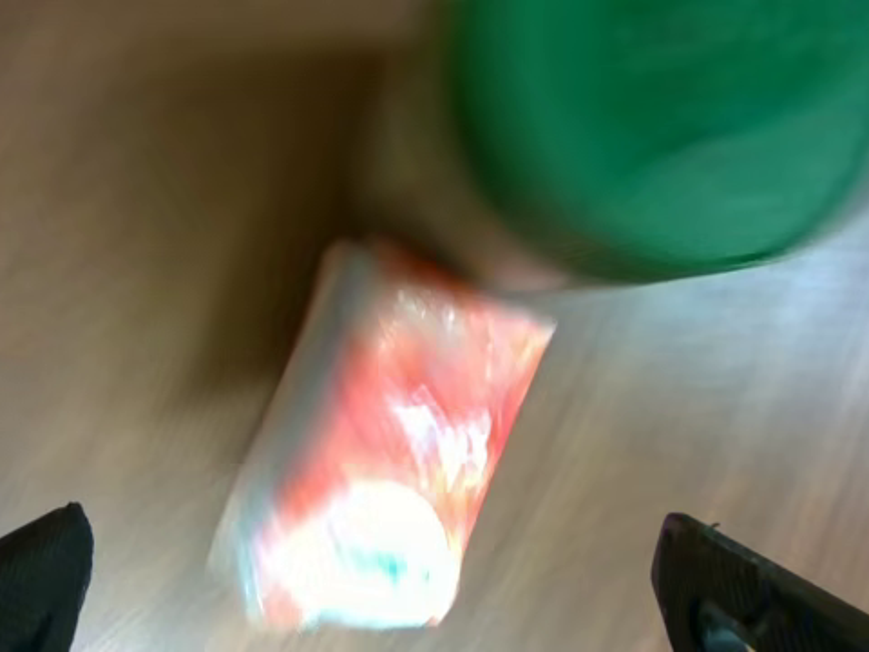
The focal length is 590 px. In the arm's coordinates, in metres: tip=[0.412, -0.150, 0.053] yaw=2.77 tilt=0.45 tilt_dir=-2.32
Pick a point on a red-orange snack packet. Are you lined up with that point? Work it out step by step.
Red-orange snack packet: at (355, 500)
Where the gripper would land: (345, 480)
Gap right in the image ≈ 0.002 m
Gap up in the image ≈ -0.005 m
Image right, in the arm's axes = (cos(yaw), sin(yaw)) = (cos(2.77), sin(2.77)) = (-0.932, 0.363)
Image up, in the arm's axes = (-sin(yaw), cos(yaw)) = (-0.363, -0.932)
Move = gap right × image right + gap up × image up = 0.002 × (-0.932, 0.363) + (-0.005) × (-0.363, -0.932) = (0.000, 0.005) m
New position = tip + move = (0.412, -0.150) + (0.000, 0.005) = (0.412, -0.145) m
Distance to move = √(0.000² + 0.005²) = 0.005 m
Lined up (within 0.02 m)? 0.005 < 0.02, so yes
